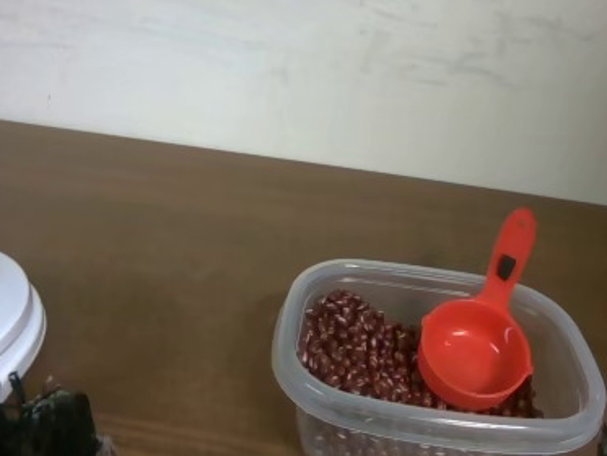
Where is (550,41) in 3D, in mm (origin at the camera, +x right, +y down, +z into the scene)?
(261, -197, 533)

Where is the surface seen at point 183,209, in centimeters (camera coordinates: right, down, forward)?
(-11.0, -1.7, 50.3)

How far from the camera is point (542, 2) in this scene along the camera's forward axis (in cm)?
51.6

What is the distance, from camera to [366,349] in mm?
286

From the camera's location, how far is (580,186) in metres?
0.60

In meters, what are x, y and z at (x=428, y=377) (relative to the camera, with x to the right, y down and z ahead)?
(0.066, 0.078, 0.271)

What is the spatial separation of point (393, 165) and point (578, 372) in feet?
1.31

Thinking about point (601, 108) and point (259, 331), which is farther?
point (601, 108)

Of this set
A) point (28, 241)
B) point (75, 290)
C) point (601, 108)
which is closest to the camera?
point (75, 290)

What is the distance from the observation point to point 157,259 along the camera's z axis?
428 mm

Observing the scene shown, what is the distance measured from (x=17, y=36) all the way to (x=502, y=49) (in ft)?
1.72

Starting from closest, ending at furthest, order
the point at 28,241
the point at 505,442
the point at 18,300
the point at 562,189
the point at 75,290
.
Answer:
the point at 505,442
the point at 18,300
the point at 75,290
the point at 28,241
the point at 562,189

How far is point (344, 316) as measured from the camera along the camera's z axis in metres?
0.29

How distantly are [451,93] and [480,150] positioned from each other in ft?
0.25

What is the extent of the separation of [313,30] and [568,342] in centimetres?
41.9

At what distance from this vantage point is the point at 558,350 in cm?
27.3

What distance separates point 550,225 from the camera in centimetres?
54.7

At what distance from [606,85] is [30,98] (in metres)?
0.65

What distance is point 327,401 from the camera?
22.4 centimetres

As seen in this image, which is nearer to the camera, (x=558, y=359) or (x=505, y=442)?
(x=505, y=442)

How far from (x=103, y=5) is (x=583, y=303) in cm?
55.7

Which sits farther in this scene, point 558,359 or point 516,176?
point 516,176

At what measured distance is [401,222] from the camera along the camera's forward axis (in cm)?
52.1
